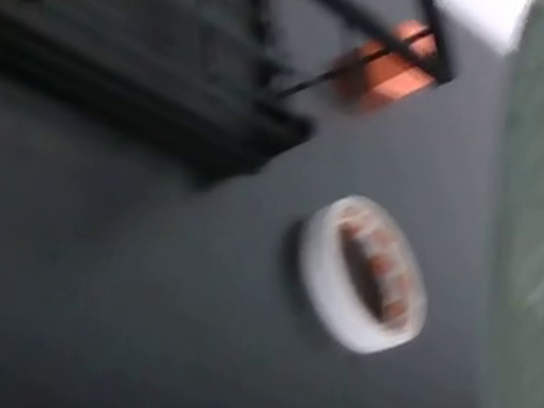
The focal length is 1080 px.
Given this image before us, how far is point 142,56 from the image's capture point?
569 mm

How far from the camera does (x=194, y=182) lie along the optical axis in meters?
0.579

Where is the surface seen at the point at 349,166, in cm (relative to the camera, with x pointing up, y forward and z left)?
(2.5, 72.4, -5.1)

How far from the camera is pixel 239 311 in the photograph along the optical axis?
563 millimetres

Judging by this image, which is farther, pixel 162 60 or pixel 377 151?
pixel 377 151

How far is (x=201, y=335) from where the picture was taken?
1.740 feet

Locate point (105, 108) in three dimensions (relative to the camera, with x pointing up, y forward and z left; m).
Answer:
(0.047, 0.542, 0.083)

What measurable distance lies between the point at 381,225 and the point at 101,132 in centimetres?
23.8

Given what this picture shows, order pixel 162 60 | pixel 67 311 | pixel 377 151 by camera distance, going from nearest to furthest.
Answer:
pixel 67 311 → pixel 162 60 → pixel 377 151

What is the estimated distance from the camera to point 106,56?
0.544m

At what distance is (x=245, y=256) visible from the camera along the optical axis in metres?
0.587

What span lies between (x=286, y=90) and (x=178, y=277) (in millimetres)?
169

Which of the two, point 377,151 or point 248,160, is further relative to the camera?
point 377,151

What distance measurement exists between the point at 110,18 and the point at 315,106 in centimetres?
19.0

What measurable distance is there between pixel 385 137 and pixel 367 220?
0.105 metres

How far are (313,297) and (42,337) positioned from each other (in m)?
0.215

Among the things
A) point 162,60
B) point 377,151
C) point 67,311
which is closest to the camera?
point 67,311

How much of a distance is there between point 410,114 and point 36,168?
41.0cm

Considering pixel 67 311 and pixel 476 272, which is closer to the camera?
pixel 67 311

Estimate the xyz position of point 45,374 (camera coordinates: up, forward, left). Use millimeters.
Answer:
(-70, 441, 93)

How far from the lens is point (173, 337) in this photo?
0.513 m

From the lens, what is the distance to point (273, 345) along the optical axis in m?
0.575

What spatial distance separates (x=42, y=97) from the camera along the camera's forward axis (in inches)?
20.09
